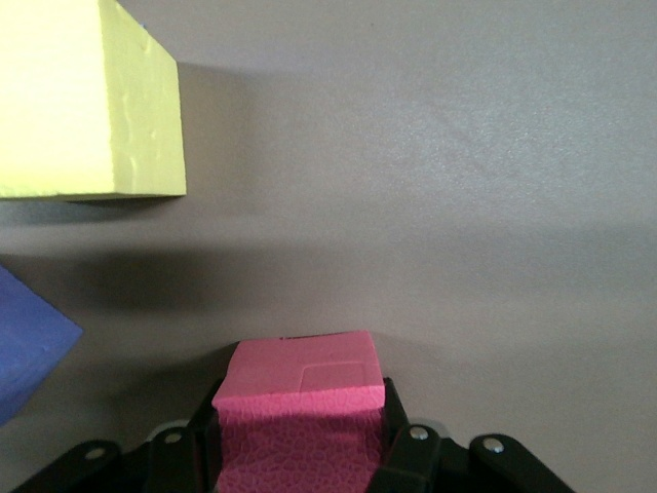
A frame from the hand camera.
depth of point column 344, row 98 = 17.5 cm.
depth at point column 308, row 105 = 17.5 cm.
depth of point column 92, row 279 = 18.3 cm.
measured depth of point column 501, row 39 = 17.3 cm.
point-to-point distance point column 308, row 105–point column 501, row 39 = 9.0 cm.
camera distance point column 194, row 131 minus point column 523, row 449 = 7.2 cm.
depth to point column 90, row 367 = 18.8 cm.
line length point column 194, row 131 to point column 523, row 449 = 16.9 cm.
